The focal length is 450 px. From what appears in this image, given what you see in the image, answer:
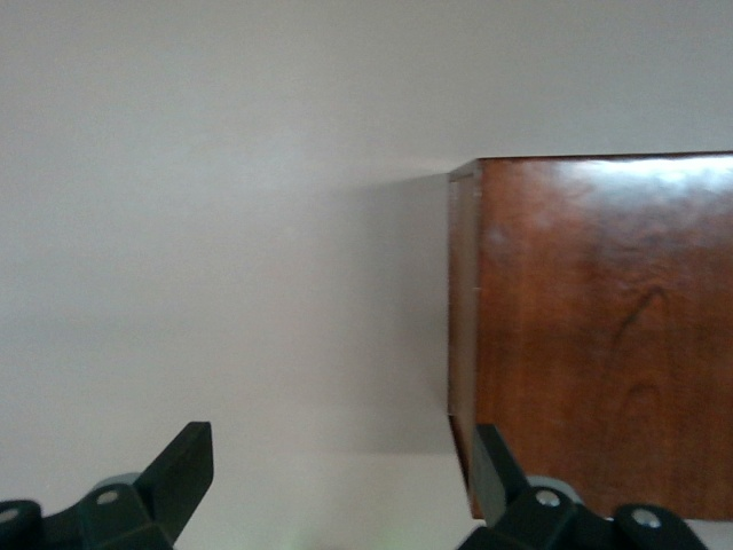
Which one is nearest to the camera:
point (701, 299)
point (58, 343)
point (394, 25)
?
point (701, 299)

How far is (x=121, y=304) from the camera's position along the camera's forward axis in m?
0.63

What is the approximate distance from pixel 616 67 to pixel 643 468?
1.515ft

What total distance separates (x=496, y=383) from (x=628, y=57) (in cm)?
44.1

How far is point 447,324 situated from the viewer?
0.61m

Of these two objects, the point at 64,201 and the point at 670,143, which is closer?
the point at 670,143

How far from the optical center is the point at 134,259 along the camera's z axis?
24.34 inches

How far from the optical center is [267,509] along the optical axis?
0.68m

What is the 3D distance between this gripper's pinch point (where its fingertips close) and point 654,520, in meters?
0.10

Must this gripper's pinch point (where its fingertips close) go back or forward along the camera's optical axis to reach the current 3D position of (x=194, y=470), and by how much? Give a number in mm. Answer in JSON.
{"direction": "back", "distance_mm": 29}

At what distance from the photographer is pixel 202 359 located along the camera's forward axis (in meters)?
0.64

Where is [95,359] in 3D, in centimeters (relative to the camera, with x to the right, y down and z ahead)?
(-40.4, 11.7, 64.8)

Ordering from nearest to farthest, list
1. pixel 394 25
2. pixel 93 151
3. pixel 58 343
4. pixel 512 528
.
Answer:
pixel 512 528, pixel 394 25, pixel 93 151, pixel 58 343

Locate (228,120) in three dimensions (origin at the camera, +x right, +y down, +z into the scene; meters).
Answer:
(-0.186, -0.208, 0.579)

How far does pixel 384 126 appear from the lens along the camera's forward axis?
570 mm

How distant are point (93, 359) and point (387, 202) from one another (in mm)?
487

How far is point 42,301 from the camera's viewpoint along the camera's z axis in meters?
0.64

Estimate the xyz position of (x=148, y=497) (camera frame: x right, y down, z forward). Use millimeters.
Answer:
(-58, 57, 115)

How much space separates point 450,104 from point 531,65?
11.0cm

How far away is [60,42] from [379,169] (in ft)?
1.47

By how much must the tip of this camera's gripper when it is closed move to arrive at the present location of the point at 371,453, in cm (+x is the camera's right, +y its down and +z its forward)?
(1.3, 19.2, 48.7)

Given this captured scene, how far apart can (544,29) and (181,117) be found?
0.47m

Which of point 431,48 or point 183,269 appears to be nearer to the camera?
point 431,48

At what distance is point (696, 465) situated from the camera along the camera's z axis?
1.346 feet

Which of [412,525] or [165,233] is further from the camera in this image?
[412,525]

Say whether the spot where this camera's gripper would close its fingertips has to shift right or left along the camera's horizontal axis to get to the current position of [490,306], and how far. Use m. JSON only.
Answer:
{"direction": "right", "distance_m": 0.118}

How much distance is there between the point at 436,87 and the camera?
55.9 cm
